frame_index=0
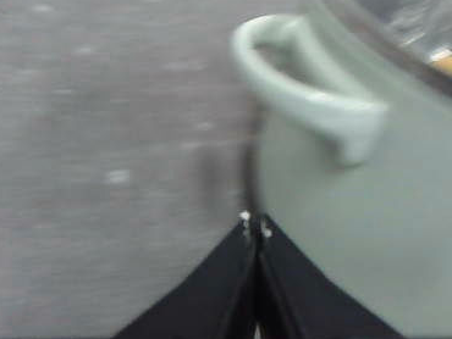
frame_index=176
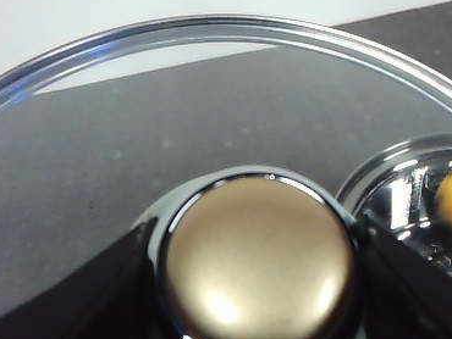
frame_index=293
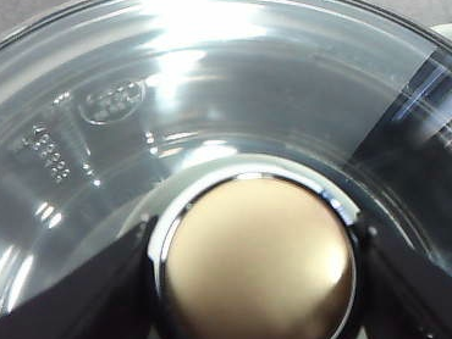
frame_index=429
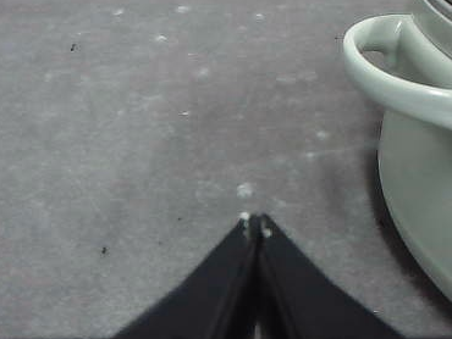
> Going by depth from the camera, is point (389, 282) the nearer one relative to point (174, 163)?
yes
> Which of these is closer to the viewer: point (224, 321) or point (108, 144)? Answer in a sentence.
Point (224, 321) is the nearer one.
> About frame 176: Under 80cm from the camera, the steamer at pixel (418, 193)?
yes
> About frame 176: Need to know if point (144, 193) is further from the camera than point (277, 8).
no
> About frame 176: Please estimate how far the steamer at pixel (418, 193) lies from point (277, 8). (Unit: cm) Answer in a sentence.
I'd say 47.3cm.
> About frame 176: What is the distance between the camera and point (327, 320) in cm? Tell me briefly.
About 9.8cm from the camera.
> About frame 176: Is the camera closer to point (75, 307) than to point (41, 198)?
yes
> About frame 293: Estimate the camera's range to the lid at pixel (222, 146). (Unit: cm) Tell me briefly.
Roughly 23.4cm from the viewpoint.
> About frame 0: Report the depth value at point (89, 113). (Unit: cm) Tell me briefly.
Looks like 36.8cm.
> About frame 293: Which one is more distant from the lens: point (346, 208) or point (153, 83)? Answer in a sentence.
The farther one is point (153, 83).
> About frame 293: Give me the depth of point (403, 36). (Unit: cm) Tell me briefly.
20.4cm, roughly.
